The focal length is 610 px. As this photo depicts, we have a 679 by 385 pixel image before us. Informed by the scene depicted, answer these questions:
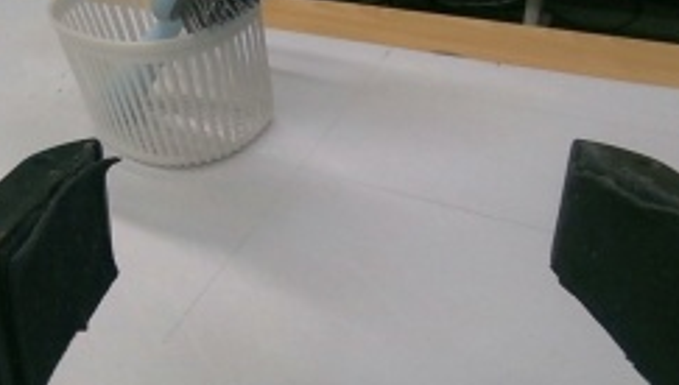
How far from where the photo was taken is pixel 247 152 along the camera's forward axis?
0.38m

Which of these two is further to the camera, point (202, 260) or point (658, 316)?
point (202, 260)

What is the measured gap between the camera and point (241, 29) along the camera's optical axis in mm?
326

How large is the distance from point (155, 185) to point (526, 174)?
0.22 m

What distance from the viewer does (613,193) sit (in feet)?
0.29

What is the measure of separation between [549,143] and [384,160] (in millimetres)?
96

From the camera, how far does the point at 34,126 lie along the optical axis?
1.376 ft

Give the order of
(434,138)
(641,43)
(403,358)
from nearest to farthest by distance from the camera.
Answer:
(403,358) → (434,138) → (641,43)

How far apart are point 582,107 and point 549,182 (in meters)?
0.08

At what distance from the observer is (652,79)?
0.44m

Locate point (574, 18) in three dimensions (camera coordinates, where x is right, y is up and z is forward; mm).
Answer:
(693, 522, 1847)

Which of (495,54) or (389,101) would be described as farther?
(495,54)

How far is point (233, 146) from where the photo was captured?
1.223 ft

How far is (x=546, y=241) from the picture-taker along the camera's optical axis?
31.0 centimetres

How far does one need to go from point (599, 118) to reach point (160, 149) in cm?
26.5

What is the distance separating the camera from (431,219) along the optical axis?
32.7 cm

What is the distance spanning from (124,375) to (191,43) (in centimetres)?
16.5

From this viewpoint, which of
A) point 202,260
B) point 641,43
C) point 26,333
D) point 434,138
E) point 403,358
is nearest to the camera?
point 26,333

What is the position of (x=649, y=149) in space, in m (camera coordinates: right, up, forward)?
(0.173, 0.025, 0.357)

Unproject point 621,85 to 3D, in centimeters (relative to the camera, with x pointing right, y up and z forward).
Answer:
(18.0, 7.0, 40.3)

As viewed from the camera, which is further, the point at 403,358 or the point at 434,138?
the point at 434,138

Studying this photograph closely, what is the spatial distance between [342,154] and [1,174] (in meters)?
0.22

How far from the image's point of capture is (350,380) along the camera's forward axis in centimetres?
26.1
